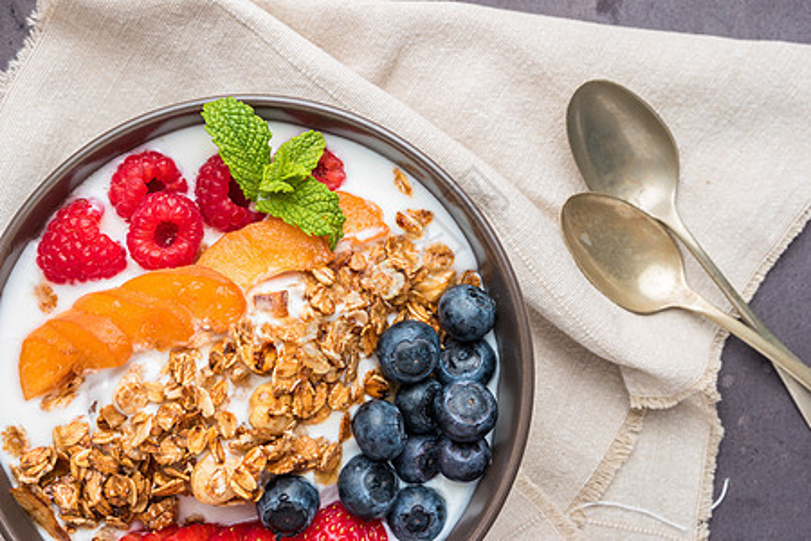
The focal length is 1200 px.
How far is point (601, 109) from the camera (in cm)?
36.9
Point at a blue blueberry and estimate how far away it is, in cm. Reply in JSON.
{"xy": [366, 487], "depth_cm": 31.1}
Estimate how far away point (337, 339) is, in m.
0.31
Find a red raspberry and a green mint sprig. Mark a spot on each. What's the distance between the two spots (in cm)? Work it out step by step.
Red raspberry: at (78, 246), depth ≈ 31.4 cm
Green mint sprig: at (276, 174), depth ≈ 32.0 cm
Difference across the image ≈ 5.5 cm
Depth difference = 32.0 − 31.4 = 0.6 cm
Straight-line distance = √(difference across the image² + depth difference²) = √(5.5² + 0.6²) = 5.5 cm
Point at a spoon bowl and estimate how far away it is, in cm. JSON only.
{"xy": [622, 146], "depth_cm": 37.3}
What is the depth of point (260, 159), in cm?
32.3
